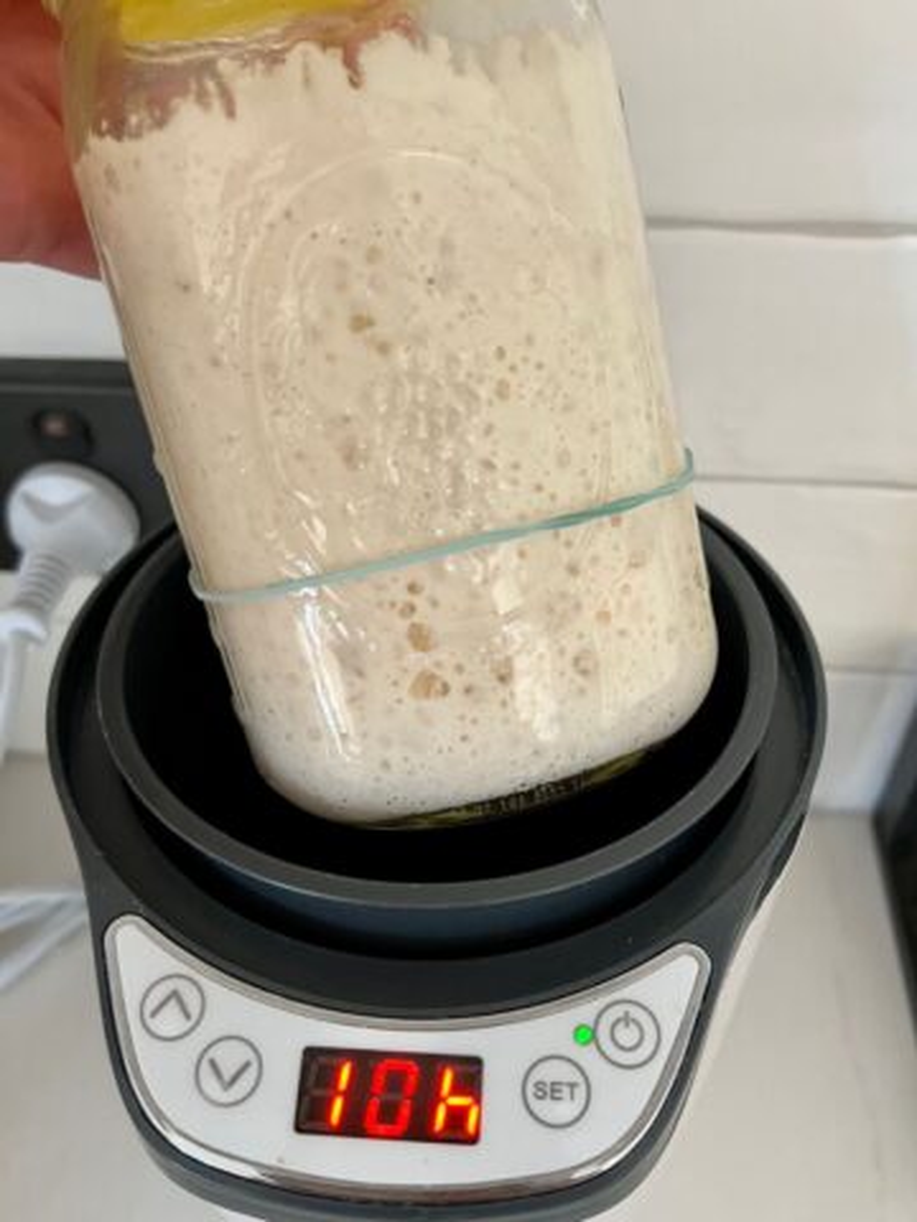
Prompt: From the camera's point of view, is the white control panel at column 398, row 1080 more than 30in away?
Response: No

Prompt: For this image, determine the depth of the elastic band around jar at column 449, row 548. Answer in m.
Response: ~0.41m

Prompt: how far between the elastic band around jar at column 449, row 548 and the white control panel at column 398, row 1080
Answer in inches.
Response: ~4in

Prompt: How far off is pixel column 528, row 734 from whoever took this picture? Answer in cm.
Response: ~43cm

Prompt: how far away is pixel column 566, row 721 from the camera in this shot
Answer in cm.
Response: ~43cm

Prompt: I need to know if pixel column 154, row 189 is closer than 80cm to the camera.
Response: Yes

